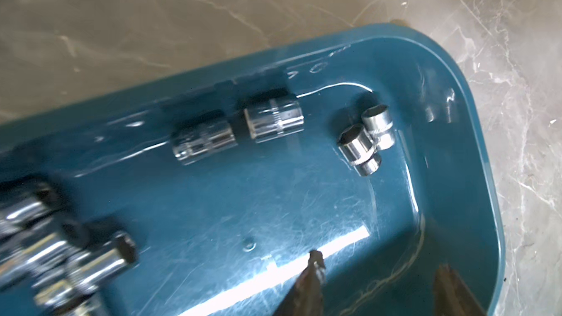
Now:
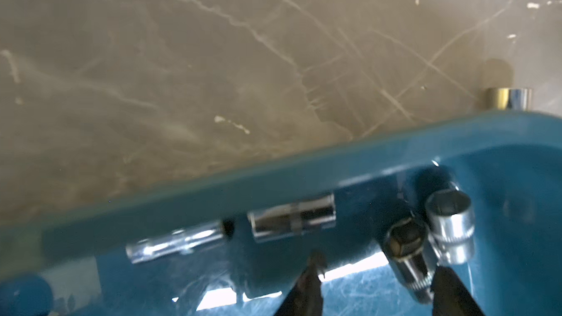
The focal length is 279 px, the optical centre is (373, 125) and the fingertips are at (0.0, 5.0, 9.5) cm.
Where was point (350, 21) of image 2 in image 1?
[294, 1]
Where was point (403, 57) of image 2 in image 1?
[333, 22]
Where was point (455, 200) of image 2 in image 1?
[379, 108]
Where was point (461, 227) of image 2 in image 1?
[384, 122]
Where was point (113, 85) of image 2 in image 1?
[140, 54]
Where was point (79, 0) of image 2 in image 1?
out of view
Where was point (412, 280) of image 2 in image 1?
[357, 157]
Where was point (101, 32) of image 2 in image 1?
[127, 19]
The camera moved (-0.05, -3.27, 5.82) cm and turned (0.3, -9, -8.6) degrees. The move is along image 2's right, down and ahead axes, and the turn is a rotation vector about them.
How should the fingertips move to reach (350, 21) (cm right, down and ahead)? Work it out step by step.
Same point in image 1: (294, 1)
Lens distortion: small, but non-square pixels can throw off triangulation
Depth by eye ≈ 10.3 cm
Right of the camera ≈ -0.9 cm
Down from the camera ≈ -3.6 cm
From the fingertips = (right, down, depth) − fingertips = (-0.9, -3.6, 10.3) − (0.0, 5.0, 9.5) = (-0.9, -8.6, 0.8) cm
If I closed now, would that point be between the fingertips? no
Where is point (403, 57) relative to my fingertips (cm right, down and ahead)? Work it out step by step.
Same point in image 1: (333, 22)
Lens distortion: small, but non-square pixels can throw off triangulation
Depth by eye ≈ 11.0 cm
Right of the camera ≈ 1.2 cm
Down from the camera ≈ -2.5 cm
From the fingertips = (right, down, depth) − fingertips = (1.2, -2.5, 11.0) − (0.0, 5.0, 9.5) = (1.2, -7.5, 1.5) cm
If I closed now, would that point be between the fingertips? no
